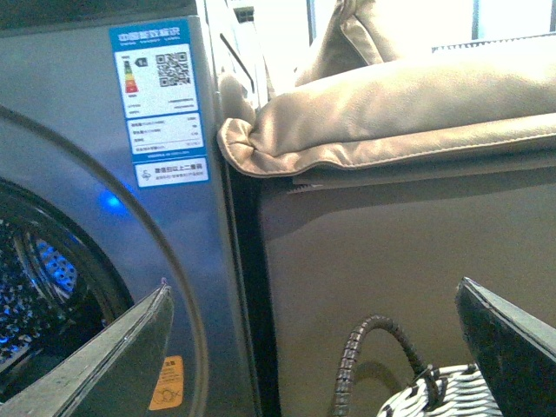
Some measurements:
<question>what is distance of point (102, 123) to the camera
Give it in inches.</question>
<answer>About 11.8 in from the camera.</answer>
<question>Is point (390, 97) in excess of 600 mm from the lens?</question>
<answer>no</answer>
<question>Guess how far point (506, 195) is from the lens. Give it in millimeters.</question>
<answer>I'd say 336 mm.</answer>
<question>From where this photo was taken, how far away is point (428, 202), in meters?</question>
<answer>I'd say 0.340 m.</answer>
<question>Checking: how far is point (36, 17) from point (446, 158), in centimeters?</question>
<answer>Roughly 36.9 cm in a straight line.</answer>
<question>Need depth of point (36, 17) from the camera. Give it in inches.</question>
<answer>About 10.9 in from the camera.</answer>
